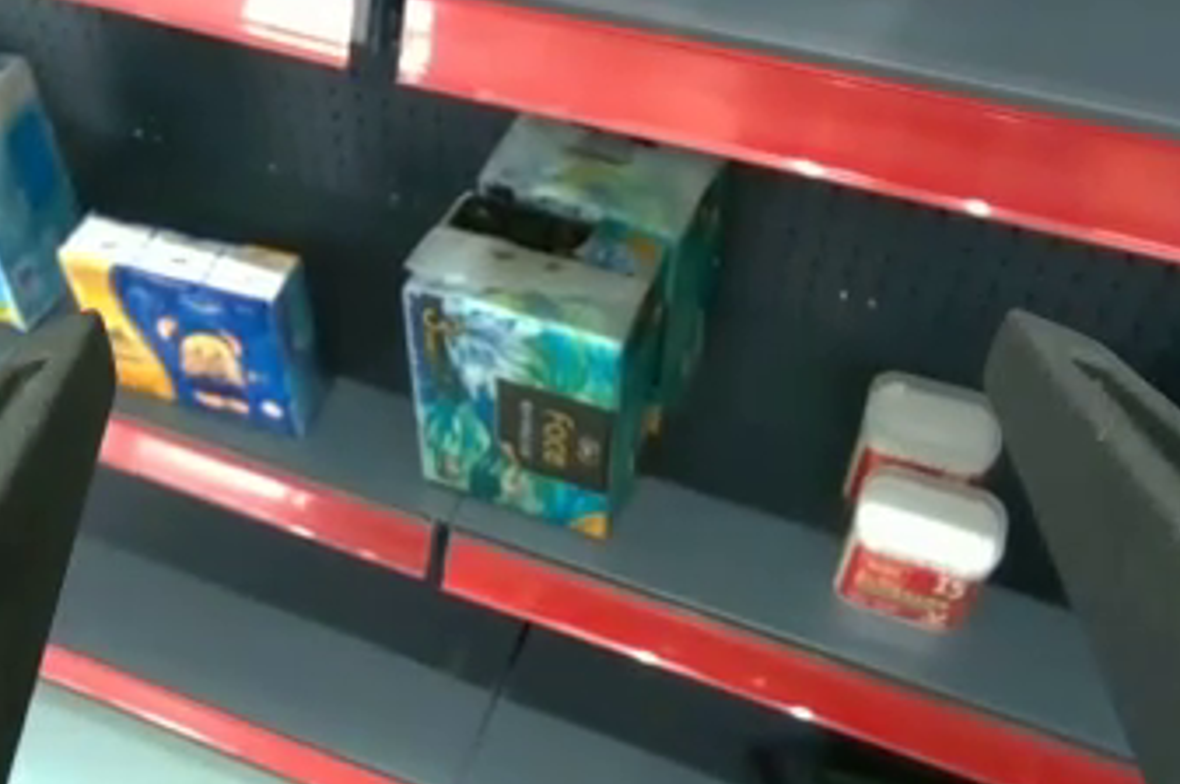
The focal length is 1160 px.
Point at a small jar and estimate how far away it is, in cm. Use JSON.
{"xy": [929, 537], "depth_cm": 65.7}
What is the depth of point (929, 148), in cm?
41.4
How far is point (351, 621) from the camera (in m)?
1.063
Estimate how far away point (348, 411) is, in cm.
79.6
